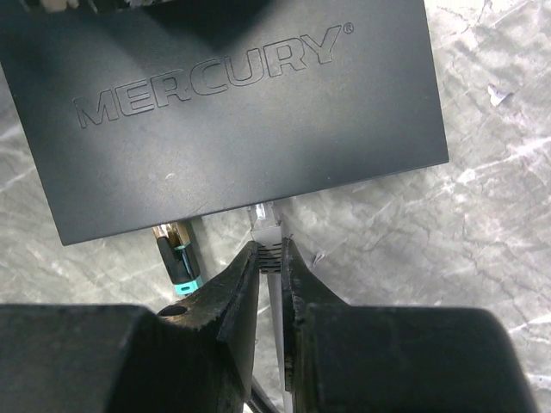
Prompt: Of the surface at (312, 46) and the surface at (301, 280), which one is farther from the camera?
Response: The surface at (312, 46) is further away.

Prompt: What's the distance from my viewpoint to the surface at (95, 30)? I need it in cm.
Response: Approximately 12.2 centimeters.

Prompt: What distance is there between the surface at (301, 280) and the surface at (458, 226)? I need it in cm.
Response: approx 9.2 centimeters

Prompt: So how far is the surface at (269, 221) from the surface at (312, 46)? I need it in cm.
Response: 6.9 centimeters

